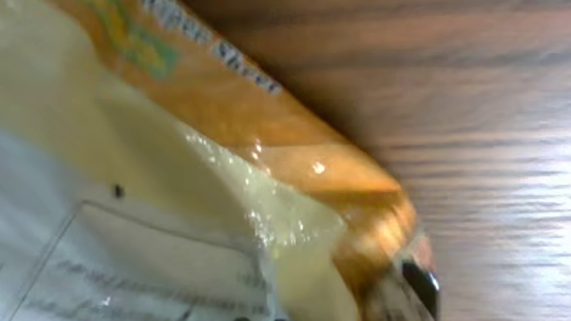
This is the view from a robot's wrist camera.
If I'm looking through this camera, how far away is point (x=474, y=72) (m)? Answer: 0.081 metres
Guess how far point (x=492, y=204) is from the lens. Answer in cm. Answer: 9.2 centimetres
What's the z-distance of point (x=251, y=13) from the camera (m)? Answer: 0.081 metres
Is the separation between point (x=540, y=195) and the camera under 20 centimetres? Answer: yes
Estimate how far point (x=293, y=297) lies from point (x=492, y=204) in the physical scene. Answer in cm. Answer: 4.3 centimetres
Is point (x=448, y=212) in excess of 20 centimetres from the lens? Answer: no
